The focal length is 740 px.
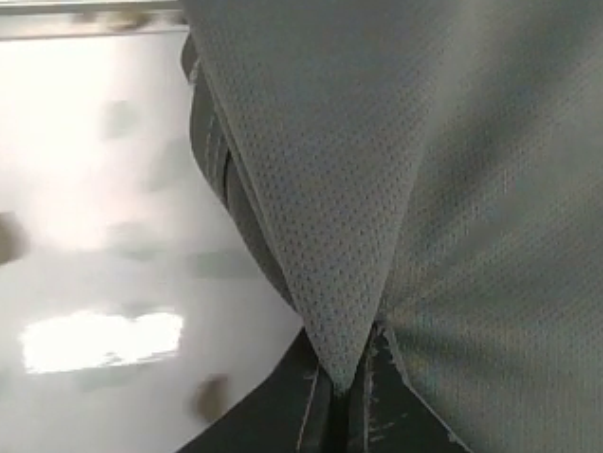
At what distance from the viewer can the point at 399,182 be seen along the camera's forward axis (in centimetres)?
14.2

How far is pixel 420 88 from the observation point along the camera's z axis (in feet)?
0.509

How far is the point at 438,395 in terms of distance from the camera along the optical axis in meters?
0.154

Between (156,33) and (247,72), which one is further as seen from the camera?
(156,33)

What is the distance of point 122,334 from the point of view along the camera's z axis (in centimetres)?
17.8

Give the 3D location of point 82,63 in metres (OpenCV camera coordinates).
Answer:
(-0.052, -0.039, 0.183)

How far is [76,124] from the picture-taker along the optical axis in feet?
0.593

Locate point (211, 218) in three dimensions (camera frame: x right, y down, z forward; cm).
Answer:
(-2.1, -0.2, 18.1)

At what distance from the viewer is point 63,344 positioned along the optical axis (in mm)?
176

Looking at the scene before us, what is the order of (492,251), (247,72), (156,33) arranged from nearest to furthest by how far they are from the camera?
(247,72) → (492,251) → (156,33)

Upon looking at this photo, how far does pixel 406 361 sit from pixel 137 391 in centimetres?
6.5

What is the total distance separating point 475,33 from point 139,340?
107 millimetres

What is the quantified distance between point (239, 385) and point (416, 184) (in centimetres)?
6.5

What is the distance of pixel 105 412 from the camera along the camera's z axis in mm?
176

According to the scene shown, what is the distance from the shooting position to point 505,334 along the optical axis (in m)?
0.162

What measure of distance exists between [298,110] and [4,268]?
0.082 m

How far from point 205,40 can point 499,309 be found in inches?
3.34

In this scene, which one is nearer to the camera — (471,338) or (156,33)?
(471,338)

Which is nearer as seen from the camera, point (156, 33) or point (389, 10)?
point (389, 10)

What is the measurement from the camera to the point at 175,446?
6.94 inches

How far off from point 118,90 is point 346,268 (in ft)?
0.276

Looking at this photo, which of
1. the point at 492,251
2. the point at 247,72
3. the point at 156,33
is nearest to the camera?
the point at 247,72

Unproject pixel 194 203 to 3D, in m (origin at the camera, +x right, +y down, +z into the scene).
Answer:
(-0.025, -0.006, 0.181)
